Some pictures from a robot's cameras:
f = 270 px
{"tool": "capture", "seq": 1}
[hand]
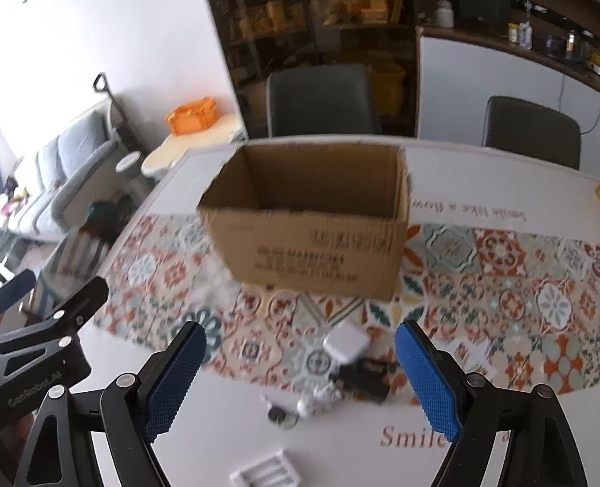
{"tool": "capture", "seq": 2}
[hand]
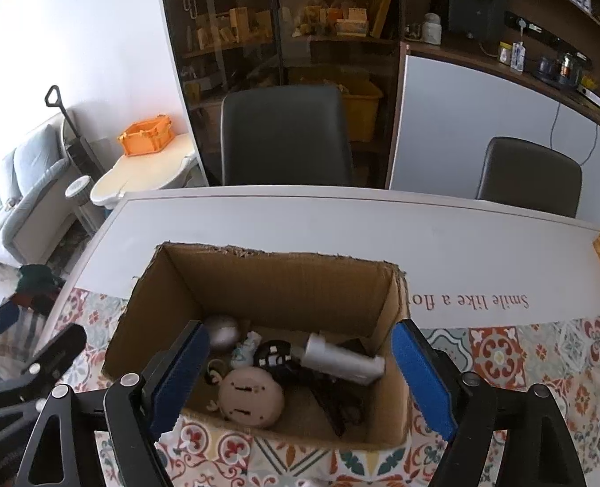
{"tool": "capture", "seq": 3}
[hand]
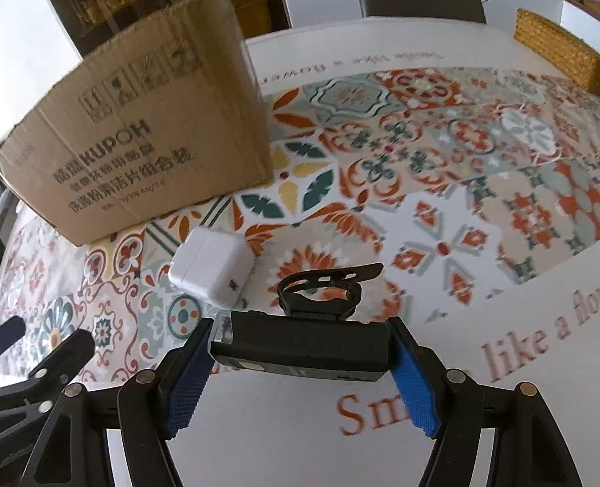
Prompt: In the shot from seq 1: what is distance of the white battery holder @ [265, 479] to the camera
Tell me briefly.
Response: Close to 22.1 centimetres.

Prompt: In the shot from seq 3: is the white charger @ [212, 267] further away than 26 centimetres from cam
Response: No

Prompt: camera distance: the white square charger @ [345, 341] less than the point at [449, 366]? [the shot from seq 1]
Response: No

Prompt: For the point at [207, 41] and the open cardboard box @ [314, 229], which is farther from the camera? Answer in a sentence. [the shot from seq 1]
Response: The point at [207, 41] is farther.

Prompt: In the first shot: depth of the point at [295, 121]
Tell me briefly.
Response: Somewhere near 91.6 centimetres.

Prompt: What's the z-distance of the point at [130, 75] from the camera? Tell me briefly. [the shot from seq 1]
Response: Close to 141.1 centimetres.

